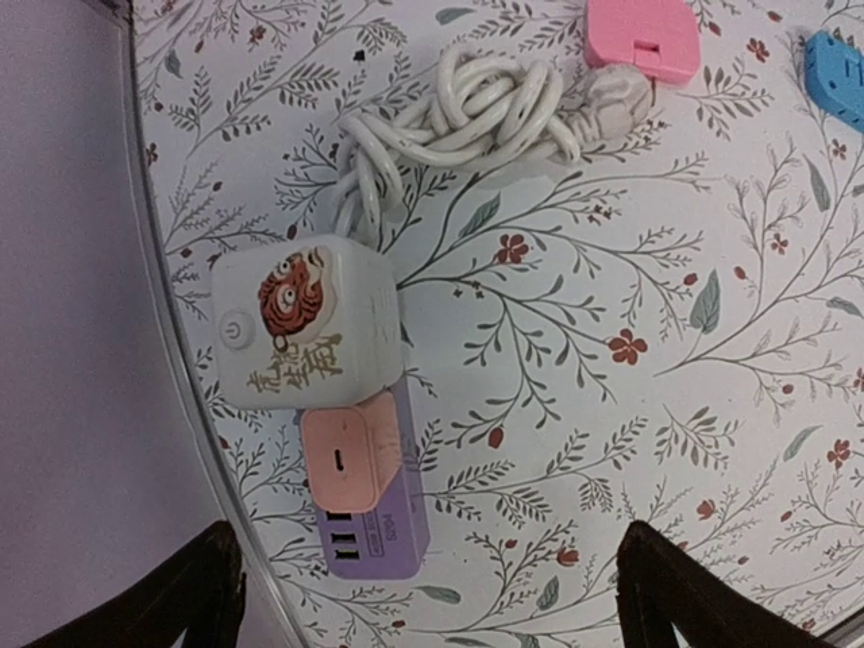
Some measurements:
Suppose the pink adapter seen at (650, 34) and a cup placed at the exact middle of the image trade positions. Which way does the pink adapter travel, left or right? left
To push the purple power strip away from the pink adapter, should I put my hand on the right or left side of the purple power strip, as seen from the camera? right
